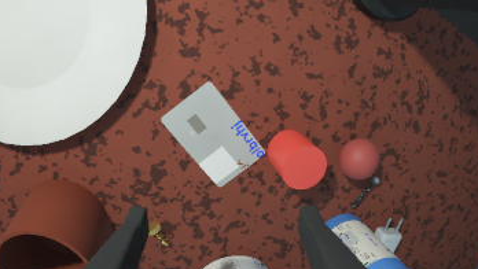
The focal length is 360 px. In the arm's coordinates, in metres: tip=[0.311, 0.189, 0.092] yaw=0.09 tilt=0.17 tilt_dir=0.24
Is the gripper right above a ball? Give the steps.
Ball: pixel (359, 158)
Spot straight below the gripper: (198, 141)
Error right in the picture ≈ 0.140 m
Error up in the picture ≈ -0.016 m
Picture right, in the arm's axes = (cos(yaw), sin(yaw)) = (cos(0.09), sin(0.09)) = (0.996, 0.090)
Picture up, in the arm's axes = (-sin(yaw), cos(yaw)) = (-0.090, 0.996)
Move = error right × picture right + error up × picture up = 0.140 × (0.996, 0.090) + (-0.016) × (-0.090, 0.996) = (0.141, -0.003) m
New position = tip + move = (0.311, 0.189) + (0.141, -0.003) = (0.452, 0.186) m
Length of the move = √(0.141² + (-0.003)²) = 0.141 m
Lined up (within 0.02 m)? 0.141 ≥ 0.02, so no
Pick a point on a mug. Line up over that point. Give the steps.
Mug: pixel (46, 258)
Spot straight below the gripper: (198, 141)
Error right in the picture ≈ -0.151 m
Error up in the picture ≈ -0.107 m
Picture right, in the arm's axes = (cos(yaw), sin(yaw)) = (cos(0.09), sin(0.09)) = (0.996, 0.090)
Picture up, in the arm's axes = (-sin(yaw), cos(yaw)) = (-0.090, 0.996)
Move = error right × picture right + error up × picture up = -0.151 × (0.996, 0.090) + (-0.107) × (-0.090, 0.996) = (-0.141, -0.120) m
New position = tip + move = (0.311, 0.189) + (-0.141, -0.120) = (0.170, 0.069) m
Length of the move = √((-0.141)² + (-0.120)²) = 0.185 m
Lined up before moving (within 0.02 m)? 0.185 ≥ 0.02, so no
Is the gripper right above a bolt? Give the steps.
Bolt: pixel (157, 229)
Spot straight below the gripper: (198, 141)
Error right in the picture ≈ -0.041 m
Error up in the picture ≈ -0.081 m
Picture right, in the arm's axes = (cos(yaw), sin(yaw)) = (cos(0.09), sin(0.09)) = (0.996, 0.090)
Picture up, in the arm's axes = (-sin(yaw), cos(yaw)) = (-0.090, 0.996)
Move = error right × picture right + error up × picture up = -0.041 × (0.996, 0.090) + (-0.081) × (-0.090, 0.996) = (-0.034, -0.084) m
New position = tip + move = (0.311, 0.189) + (-0.034, -0.084) = (0.277, 0.105) m
Length of the move = √((-0.034)² + (-0.084)²) = 0.091 m
Lined up (within 0.02 m)? 0.091 ≥ 0.02, so no
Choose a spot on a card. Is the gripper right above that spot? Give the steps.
Card: pixel (213, 135)
Spot straight below the gripper: (198, 141)
Error right in the picture ≈ 0.014 m
Error up in the picture ≈ 0.006 m
Picture right, in the arm's axes = (cos(yaw), sin(yaw)) = (cos(0.09), sin(0.09)) = (0.996, 0.090)
Picture up, in the arm's axes = (-sin(yaw), cos(yaw)) = (-0.090, 0.996)
Move = error right × picture right + error up × picture up = 0.014 × (0.996, 0.090) + 0.006 × (-0.090, 0.996) = (0.013, 0.007) m
New position = tip + move = (0.311, 0.189) + (0.013, 0.007) = (0.324, 0.196) m
Length of the move = √(0.013² + 0.007²) = 0.015 m
Lined up (within 0.02 m)? 0.015 < 0.02, so yes
